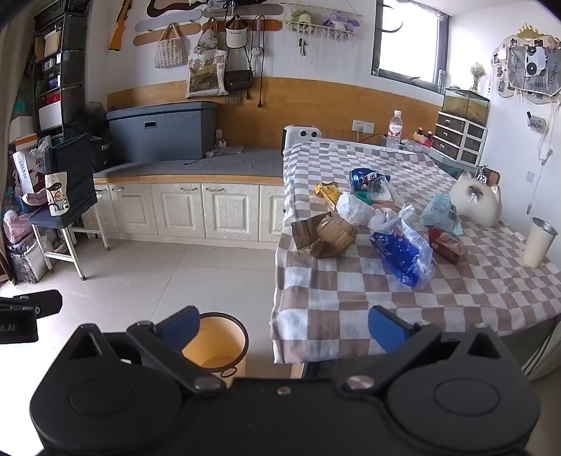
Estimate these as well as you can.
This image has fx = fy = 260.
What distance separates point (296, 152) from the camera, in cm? about 96 cm
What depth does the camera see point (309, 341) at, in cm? about 29 cm
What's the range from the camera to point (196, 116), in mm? about 1408 mm
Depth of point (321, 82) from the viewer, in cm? about 161 cm
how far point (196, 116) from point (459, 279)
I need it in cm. about 158 cm
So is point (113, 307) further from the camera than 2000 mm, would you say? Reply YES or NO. NO
